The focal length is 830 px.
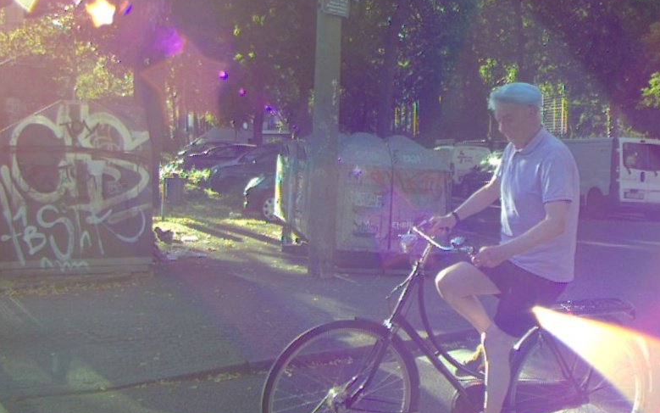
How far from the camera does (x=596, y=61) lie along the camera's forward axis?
28.2m

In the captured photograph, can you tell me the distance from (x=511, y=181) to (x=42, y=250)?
6.15 meters

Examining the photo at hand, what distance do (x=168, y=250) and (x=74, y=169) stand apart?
2.14 metres

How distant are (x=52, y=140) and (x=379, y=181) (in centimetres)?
367

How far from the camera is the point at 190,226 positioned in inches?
516

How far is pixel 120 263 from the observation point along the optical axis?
9012 mm

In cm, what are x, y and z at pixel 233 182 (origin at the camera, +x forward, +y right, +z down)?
(1965, -229, -56)

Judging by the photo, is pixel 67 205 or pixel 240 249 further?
pixel 240 249

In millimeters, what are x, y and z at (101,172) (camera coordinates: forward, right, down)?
(8890, -2454, -356)

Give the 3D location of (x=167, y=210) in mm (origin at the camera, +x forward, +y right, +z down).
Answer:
(15930, -3126, 62)

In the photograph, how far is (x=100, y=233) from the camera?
8956mm

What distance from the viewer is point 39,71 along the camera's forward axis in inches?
2696

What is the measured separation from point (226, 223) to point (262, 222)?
0.74 meters

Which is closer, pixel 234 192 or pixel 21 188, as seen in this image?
pixel 21 188

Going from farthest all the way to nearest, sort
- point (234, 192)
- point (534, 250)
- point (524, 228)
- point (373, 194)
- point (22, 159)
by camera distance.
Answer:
point (234, 192) → point (373, 194) → point (22, 159) → point (524, 228) → point (534, 250)

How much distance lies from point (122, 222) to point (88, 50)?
8.41 meters

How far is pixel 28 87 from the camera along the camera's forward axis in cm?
7278

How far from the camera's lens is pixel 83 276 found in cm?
852

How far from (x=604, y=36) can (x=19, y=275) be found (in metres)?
24.0

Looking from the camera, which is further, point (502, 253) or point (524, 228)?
point (524, 228)

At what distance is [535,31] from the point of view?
100 feet

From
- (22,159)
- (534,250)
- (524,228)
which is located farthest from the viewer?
(22,159)

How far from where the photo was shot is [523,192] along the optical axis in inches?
160
